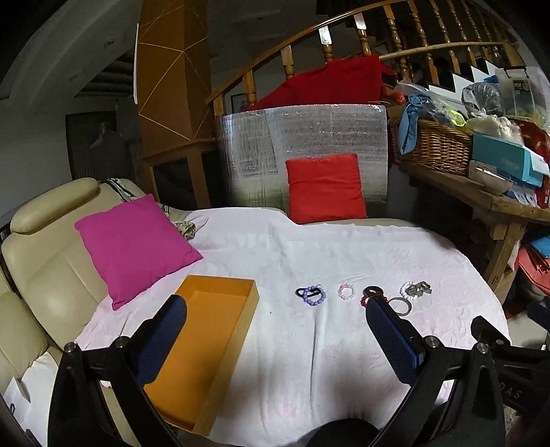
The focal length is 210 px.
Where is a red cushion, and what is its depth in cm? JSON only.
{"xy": [325, 189], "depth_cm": 103.1}
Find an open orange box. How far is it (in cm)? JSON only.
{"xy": [203, 347], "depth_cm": 42.9}
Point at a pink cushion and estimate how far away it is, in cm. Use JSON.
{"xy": [136, 244], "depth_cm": 67.4}
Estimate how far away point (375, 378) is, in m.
0.292
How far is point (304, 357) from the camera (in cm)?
37.7
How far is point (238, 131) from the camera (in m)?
1.121
